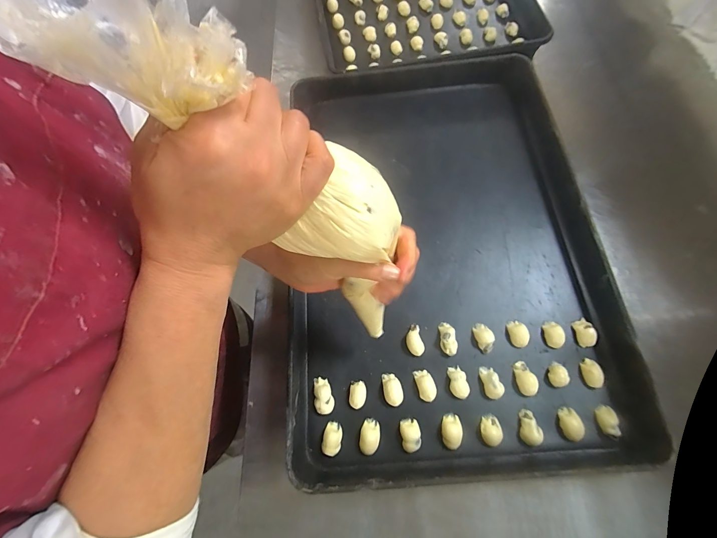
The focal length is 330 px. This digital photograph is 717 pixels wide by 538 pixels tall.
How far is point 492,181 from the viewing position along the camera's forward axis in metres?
0.487

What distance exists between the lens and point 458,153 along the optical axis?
0.513m

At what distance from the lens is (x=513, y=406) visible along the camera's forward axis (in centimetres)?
38.1

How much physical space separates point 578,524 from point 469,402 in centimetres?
14.5

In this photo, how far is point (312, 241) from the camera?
23.5cm

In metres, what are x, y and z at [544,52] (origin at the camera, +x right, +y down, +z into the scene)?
(0.321, -0.373, 0.567)

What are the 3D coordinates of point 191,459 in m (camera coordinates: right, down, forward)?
(-0.102, 0.117, 0.201)

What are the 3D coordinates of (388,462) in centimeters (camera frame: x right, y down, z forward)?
(3.3, 21.8, 36.9)

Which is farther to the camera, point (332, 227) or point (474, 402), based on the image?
point (474, 402)

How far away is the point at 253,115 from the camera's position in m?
0.175

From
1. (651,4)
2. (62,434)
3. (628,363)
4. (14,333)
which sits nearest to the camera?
(14,333)

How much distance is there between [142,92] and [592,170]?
0.559 m

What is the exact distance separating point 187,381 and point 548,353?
39.2 cm

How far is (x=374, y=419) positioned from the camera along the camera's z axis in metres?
0.387

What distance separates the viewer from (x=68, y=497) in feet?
0.576

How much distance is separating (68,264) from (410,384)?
0.346 metres

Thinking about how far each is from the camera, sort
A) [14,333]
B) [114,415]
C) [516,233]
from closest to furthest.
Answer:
[14,333] → [114,415] → [516,233]

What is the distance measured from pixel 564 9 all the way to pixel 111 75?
2.536ft

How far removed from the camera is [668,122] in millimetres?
482

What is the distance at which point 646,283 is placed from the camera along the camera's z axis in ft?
1.367

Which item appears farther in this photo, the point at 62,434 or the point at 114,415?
the point at 114,415

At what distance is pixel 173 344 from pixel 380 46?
648mm
